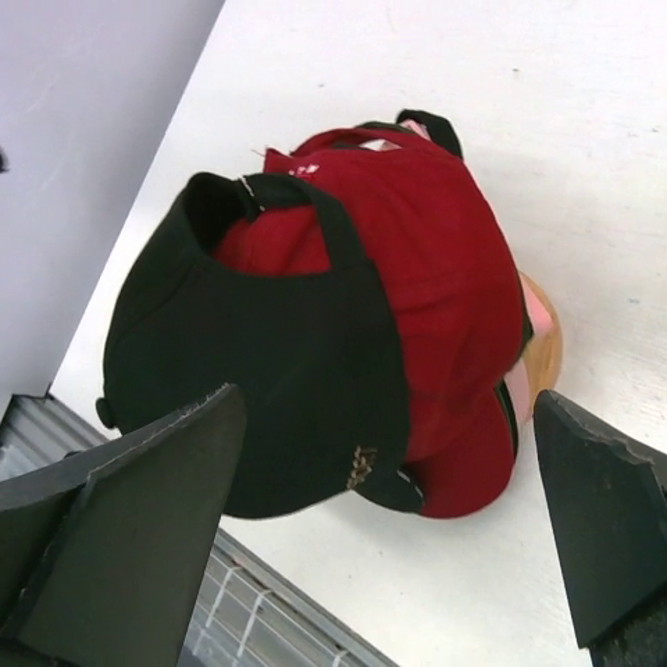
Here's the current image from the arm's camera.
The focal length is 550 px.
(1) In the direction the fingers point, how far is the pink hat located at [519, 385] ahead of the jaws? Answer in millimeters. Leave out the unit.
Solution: 133
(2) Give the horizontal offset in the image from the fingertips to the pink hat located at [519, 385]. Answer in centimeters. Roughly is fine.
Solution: right 8
